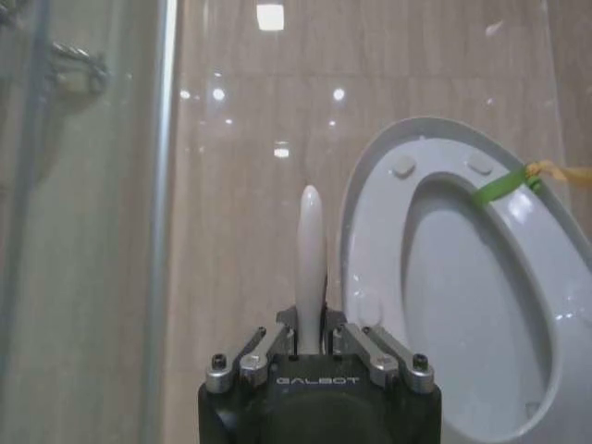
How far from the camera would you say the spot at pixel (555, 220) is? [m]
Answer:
It's roughly 0.476 metres from the lens.
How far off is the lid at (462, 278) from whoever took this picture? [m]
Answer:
I'd say 0.508 metres.
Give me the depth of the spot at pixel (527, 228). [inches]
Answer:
I'd estimate 18.7 inches.
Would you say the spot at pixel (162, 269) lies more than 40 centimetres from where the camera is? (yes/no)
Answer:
Yes.
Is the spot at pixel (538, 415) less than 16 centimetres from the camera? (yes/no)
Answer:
No.
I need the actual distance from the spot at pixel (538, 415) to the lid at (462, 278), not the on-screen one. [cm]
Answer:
Roughly 17.0 centimetres.
